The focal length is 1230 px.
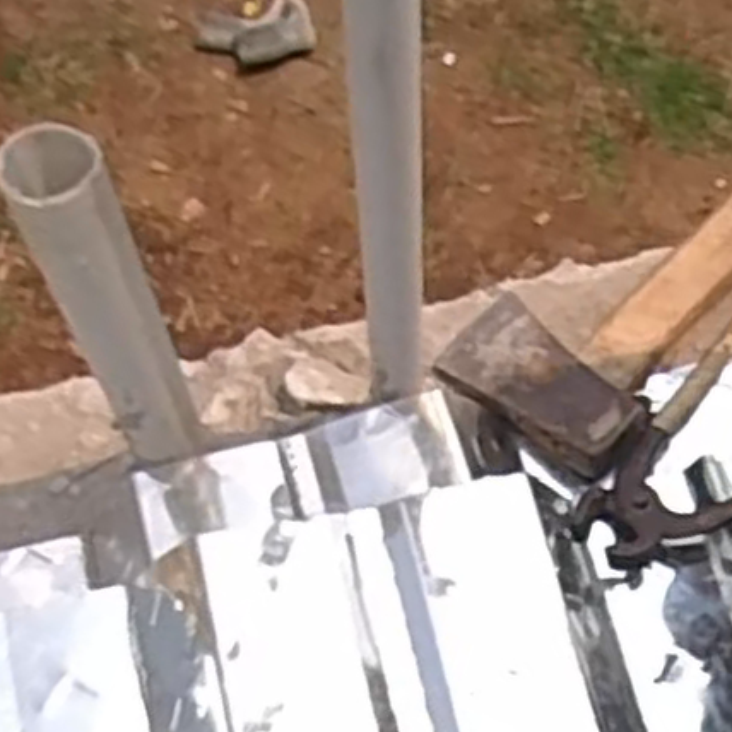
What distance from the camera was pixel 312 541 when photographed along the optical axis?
499mm

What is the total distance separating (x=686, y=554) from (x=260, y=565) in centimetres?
19.8

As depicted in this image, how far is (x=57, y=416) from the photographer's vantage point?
1.963 feet

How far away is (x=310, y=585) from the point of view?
0.491m

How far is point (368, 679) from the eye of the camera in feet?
1.558

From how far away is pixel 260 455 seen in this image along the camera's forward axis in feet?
1.772

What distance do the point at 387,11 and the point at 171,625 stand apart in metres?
0.266

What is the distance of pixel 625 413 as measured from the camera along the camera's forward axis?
55.3 cm

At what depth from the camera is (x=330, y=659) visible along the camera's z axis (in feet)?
1.565

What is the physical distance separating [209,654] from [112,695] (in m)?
0.058

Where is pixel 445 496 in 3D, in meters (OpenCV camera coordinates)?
(0.034, 0.056, 0.516)

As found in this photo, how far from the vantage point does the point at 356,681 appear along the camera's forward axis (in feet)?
1.556

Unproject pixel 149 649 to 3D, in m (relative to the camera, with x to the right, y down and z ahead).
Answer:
(-0.090, 0.118, 0.511)

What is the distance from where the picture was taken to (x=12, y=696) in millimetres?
504

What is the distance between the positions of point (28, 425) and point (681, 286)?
0.318m

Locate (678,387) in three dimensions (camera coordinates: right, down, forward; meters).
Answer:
(0.153, 0.011, 0.590)
